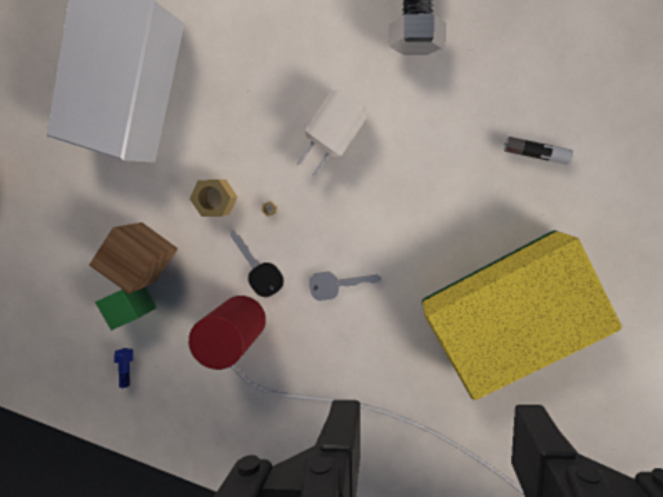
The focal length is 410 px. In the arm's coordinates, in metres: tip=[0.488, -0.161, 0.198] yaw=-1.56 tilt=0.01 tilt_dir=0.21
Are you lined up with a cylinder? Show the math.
Cylinder: pixel (227, 332)
Spot straight below the gripper: (408, 272)
Error right in the picture ≈ -0.118 m
Error up in the picture ≈ -0.029 m
Picture right, in the arm's axes = (cos(yaw), sin(yaw)) = (cos(-1.56), sin(-1.56)) = (0.011, -1.000)
Picture up, in the arm's axes = (-sin(yaw), cos(yaw)) = (1.000, 0.011)
Move = error right × picture right + error up × picture up = -0.118 × (0.011, -1.000) + (-0.029) × (1.000, 0.011) = (-0.030, 0.118) m
Goal = tip + move = (0.488, -0.161) + (-0.030, 0.118) = (0.458, -0.043) m
Length of the move = √((-0.030)² + 0.118²) = 0.122 m
Lined up (within 0.02 m)? 0.122 ≥ 0.02, so no
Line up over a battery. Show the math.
Battery: pixel (537, 151)
Spot straight below the gripper: (408, 272)
Error right in the picture ≈ 0.085 m
Error up in the picture ≈ 0.086 m
Picture right, in the arm's axes = (cos(yaw), sin(yaw)) = (cos(-1.56), sin(-1.56)) = (0.011, -1.000)
Picture up, in the arm's axes = (-sin(yaw), cos(yaw)) = (1.000, 0.011)
Move = error right × picture right + error up × picture up = 0.085 × (0.011, -1.000) + 0.086 × (1.000, 0.011) = (0.087, -0.084) m
Goal = tip + move = (0.488, -0.161) + (0.087, -0.084) = (0.575, -0.245) m
Length of the move = √(0.087² + (-0.084)²) = 0.121 m
Already lined up (within 0.02 m)? 0.121 ≥ 0.02, so no
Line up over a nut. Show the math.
Nut: pixel (265, 211)
Spot straight below the gripper: (408, 272)
Error right in the picture ≈ -0.104 m
Error up in the picture ≈ 0.045 m
Picture right, in the arm's axes = (cos(yaw), sin(yaw)) = (cos(-1.56), sin(-1.56)) = (0.011, -1.000)
Picture up, in the arm's axes = (-sin(yaw), cos(yaw)) = (1.000, 0.011)
Move = error right × picture right + error up × picture up = -0.104 × (0.011, -1.000) + 0.045 × (1.000, 0.011) = (0.044, 0.104) m
Goal = tip + move = (0.488, -0.161) + (0.044, 0.104) = (0.532, -0.057) m
Length of the move = √(0.044² + 0.104²) = 0.113 m
Already lined up (within 0.02 m)? 0.113 ≥ 0.02, so no
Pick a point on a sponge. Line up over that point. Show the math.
Sponge: pixel (521, 314)
Spot straight below the gripper: (408, 272)
Error right in the picture ≈ 0.072 m
Error up in the picture ≈ -0.019 m
Picture right, in the arm's axes = (cos(yaw), sin(yaw)) = (cos(-1.56), sin(-1.56)) = (0.011, -1.000)
Picture up, in the arm's axes = (-sin(yaw), cos(yaw)) = (1.000, 0.011)
Move = error right × picture right + error up × picture up = 0.072 × (0.011, -1.000) + (-0.019) × (1.000, 0.011) = (-0.018, -0.072) m
Goal = tip + move = (0.488, -0.161) + (-0.018, -0.072) = (0.470, -0.233) m
Length of the move = √((-0.018)² + (-0.072)²) = 0.074 m
Already lined up (within 0.02 m)? 0.074 ≥ 0.02, so no
